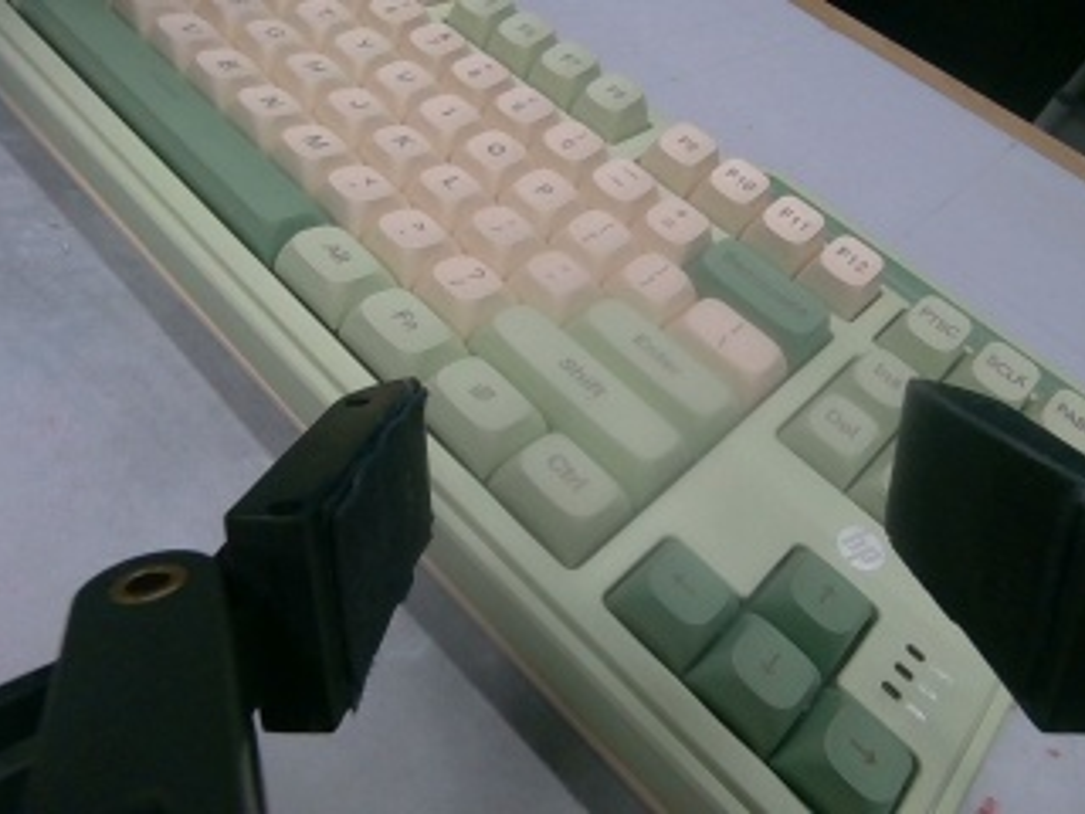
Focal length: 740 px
Operator: Asked which side of the green space bar the Ctrl key located at (550, 483) is on, which answer would be the truth, left or right?
A) right
B) left
Robot: A) right
Operator: Which side of the image, left or right, is nearer to the green space bar?
A) left
B) right
Robot: A) left
